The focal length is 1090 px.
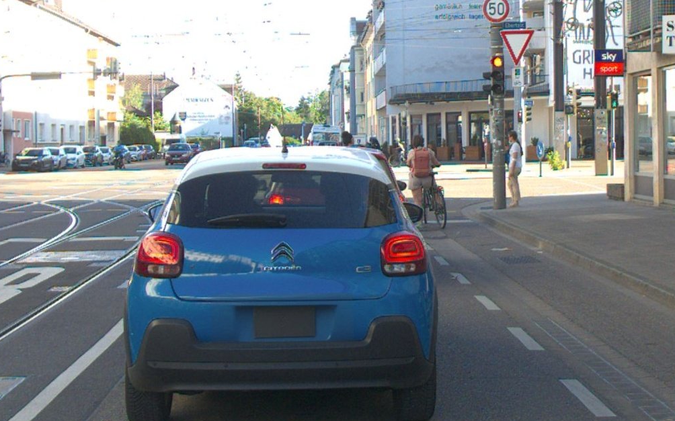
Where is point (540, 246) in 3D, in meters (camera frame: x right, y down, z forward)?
(2.98, 0.51, 15.87)

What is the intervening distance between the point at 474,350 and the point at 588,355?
85 centimetres

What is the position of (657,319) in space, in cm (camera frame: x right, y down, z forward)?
(274, 89, 920)

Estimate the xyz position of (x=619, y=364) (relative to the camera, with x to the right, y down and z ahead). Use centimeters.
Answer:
(200, 104, 768)

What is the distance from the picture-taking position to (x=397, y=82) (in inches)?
2902

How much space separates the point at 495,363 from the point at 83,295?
502cm

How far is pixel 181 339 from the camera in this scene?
5.57 m

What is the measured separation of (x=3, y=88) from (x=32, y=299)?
6940cm

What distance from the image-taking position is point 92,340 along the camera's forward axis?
8.78 m

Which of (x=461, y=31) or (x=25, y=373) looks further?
(x=461, y=31)

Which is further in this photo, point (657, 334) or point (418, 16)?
point (418, 16)

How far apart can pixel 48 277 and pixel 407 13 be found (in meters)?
62.6

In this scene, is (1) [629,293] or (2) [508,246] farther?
(2) [508,246]

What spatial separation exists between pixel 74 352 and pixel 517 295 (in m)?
4.82

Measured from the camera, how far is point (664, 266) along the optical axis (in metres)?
11.9

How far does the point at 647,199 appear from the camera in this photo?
21825mm

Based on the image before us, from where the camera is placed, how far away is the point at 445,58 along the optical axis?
73483mm

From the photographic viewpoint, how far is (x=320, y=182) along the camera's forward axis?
5.83 meters

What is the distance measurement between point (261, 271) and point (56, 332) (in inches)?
158

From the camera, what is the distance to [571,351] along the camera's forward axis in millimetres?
8138

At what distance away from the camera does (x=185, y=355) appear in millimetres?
5529

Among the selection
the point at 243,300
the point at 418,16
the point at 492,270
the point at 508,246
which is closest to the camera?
the point at 243,300

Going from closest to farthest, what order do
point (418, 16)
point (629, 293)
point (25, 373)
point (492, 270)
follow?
point (25, 373)
point (629, 293)
point (492, 270)
point (418, 16)
